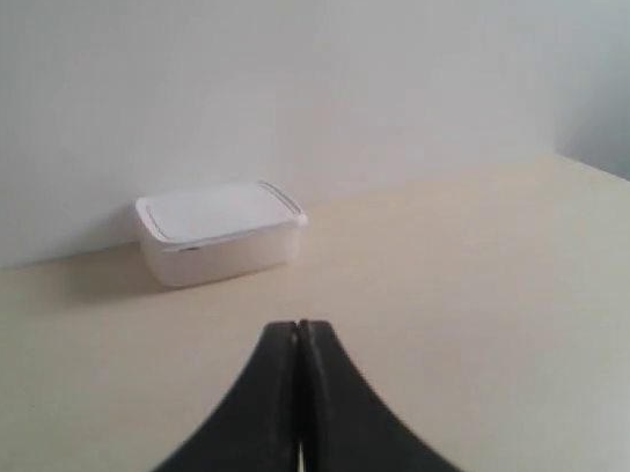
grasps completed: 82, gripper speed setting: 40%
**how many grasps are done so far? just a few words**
82 grasps

**Determine whether the white container at (220, 230) is positioned at a distance of less than 1000 mm from the camera. Return a boolean.**
True

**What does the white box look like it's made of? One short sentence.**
It looks like it's made of plastic.

**Tell me how far it is between the spot at (272, 127) and the spot at (484, 219). A rough figure will do. Reply in plain English.**
In the real scene, the spot at (272, 127) and the spot at (484, 219) are separated by 334 mm, point to point.

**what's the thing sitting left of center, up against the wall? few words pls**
a white lidded container

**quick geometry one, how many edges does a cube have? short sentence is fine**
A cube has 12 edges.

**Camera-to-spot at (272, 127) range? A rough figure will do. Reply in plain English.**
The camera sees the spot at (272, 127) at a depth of 728 mm.

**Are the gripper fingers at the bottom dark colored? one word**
Yes

**What is the distance between the spot at (334, 253) and the white container at (220, 230), measured point to point? A rough figure will do. Reply in plain English.**
In the real scene, the spot at (334, 253) and the white container at (220, 230) are separated by 160 mm, point to point.

